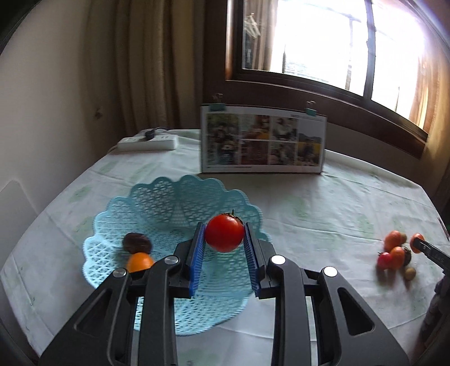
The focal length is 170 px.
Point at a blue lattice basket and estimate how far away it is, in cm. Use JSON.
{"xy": [164, 210], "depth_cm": 25.5}
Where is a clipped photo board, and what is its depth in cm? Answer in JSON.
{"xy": [241, 139], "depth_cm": 34.8}
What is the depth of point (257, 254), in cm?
8.6
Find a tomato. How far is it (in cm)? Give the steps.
Pixel: (224, 233)
Opposite edges: (209, 245), (240, 219)
Size in the image = √((240 − 209)² + (245 − 219)²) = 40 px
Actual size ≈ 2.8 cm
Depth = focal length × actual size ÷ size in the image = 170 × 2.8 ÷ 40 = 11.9 cm
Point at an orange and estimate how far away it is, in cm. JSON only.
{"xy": [139, 261], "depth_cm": 16.1}
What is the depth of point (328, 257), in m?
0.205
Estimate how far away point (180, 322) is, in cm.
11.8
